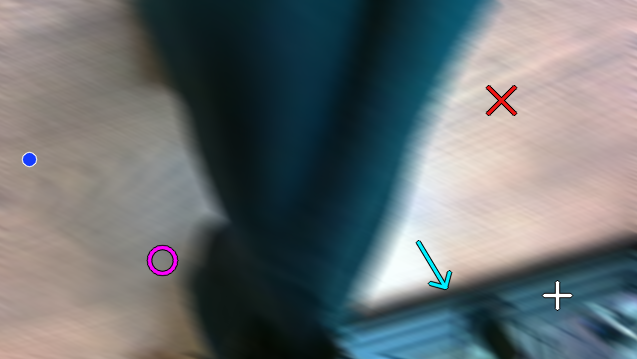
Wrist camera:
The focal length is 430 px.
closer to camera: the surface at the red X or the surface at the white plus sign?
the surface at the red X
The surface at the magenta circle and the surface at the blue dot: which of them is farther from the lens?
the surface at the magenta circle
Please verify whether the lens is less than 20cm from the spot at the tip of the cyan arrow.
no
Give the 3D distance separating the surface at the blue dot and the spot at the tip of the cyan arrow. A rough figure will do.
approximately 36cm
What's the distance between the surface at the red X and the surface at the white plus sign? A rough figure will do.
approximately 22cm
